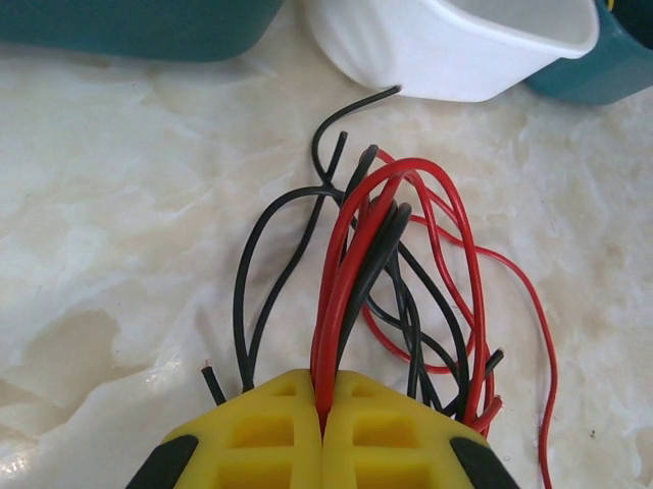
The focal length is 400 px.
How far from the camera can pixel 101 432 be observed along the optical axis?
116 millimetres

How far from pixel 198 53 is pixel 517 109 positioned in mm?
225

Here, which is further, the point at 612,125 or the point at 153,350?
the point at 612,125

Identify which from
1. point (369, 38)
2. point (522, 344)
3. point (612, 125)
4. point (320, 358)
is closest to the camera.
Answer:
point (320, 358)

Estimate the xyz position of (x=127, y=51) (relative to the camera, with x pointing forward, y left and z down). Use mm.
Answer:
(142, 69, -70)

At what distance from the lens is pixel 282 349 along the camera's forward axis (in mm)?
149

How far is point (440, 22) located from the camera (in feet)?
0.501

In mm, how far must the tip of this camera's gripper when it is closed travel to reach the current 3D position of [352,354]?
70

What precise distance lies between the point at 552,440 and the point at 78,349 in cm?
21.7

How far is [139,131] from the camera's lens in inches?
5.81

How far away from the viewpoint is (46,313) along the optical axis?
0.118 metres

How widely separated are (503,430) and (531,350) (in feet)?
0.156

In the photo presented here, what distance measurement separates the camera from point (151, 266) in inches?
5.36

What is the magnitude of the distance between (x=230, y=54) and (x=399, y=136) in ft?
0.315

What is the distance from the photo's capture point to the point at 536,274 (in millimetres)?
233

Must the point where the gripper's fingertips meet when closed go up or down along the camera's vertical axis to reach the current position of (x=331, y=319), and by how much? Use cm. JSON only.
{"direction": "up", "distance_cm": 2.1}

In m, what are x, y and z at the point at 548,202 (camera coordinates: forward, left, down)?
(0.262, -0.150, -0.030)

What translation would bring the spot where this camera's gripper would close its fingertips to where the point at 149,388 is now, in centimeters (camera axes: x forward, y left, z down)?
(3.2, 5.4, 1.0)

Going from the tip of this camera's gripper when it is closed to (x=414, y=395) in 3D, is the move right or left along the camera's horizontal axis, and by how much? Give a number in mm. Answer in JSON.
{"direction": "right", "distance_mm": 37}

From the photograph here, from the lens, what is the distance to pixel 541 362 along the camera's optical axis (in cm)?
21.4

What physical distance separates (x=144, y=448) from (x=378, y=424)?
8.4 cm

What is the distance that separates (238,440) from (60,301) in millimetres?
85

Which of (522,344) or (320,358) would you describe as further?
(522,344)

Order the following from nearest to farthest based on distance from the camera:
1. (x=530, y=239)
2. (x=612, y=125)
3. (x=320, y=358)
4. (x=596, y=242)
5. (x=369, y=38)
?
(x=320, y=358) → (x=369, y=38) → (x=530, y=239) → (x=596, y=242) → (x=612, y=125)

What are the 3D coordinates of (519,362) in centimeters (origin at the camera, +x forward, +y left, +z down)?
(20.6, -10.3, 5.9)

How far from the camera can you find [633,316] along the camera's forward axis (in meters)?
0.270

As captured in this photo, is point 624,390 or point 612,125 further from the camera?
point 612,125
